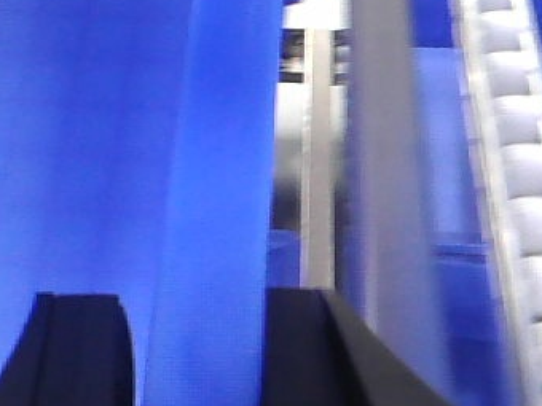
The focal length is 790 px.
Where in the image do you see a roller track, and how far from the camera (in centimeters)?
(520, 172), 45.9 centimeters

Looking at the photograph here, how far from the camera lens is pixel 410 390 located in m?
0.091

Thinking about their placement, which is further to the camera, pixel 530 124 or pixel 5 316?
pixel 530 124

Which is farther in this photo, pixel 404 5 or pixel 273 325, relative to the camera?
pixel 404 5

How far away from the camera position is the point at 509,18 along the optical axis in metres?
0.524

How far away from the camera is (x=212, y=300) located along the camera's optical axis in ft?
0.349

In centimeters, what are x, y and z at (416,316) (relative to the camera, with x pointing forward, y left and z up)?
(33.9, -5.9, -4.6)

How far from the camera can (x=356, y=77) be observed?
0.403 meters

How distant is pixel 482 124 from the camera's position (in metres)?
0.477

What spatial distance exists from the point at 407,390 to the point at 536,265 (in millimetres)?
355

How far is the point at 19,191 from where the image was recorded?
28.5 cm

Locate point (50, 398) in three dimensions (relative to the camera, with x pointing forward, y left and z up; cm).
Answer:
(8.7, 2.4, -2.2)

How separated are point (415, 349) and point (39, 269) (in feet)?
0.498

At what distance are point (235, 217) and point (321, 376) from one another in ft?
0.089

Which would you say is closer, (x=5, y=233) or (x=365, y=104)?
(x=5, y=233)

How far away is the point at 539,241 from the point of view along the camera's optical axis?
1.428 ft

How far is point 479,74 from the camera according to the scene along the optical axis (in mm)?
498

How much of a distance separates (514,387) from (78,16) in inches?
10.43
